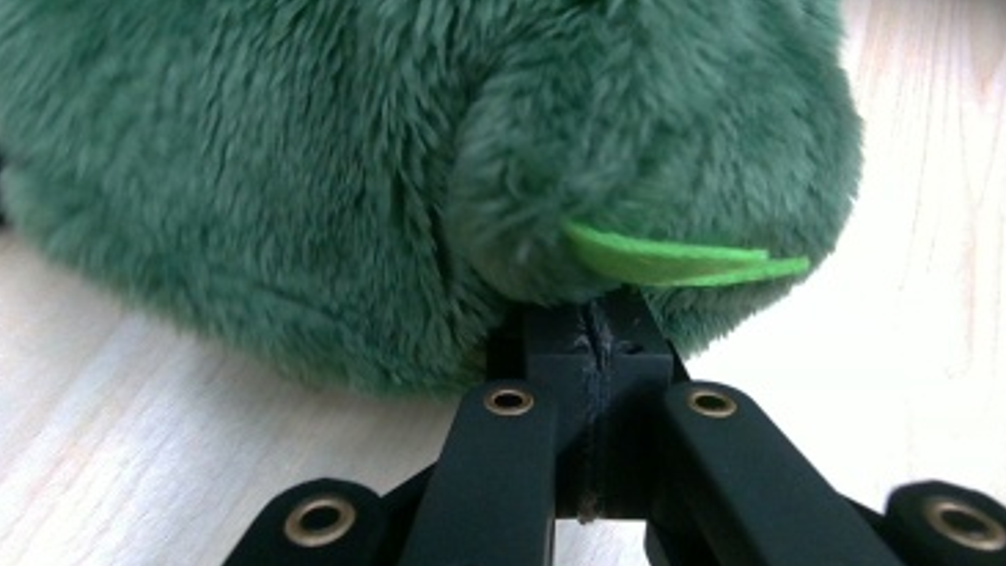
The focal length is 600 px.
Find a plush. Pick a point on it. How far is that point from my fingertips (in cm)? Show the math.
Where the fingertips would meet: pixel (570, 309), depth ≈ 11.4 cm
Plush: pixel (350, 146), depth ≈ 9.0 cm
Ahead = object depth − fingertip depth = 9.0 − 11.4 = -2.4 cm
Right of the fingertips ≈ -3.5 cm
Down from the fingertips ≈ -2.6 cm
Distance = √(ahead² + right² + down²) = √((-2.4)² + (-3.5)² + (-2.6)²) = 5.0 cm
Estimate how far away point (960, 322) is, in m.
0.142
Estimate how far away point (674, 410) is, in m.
0.069
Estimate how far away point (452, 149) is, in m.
0.088
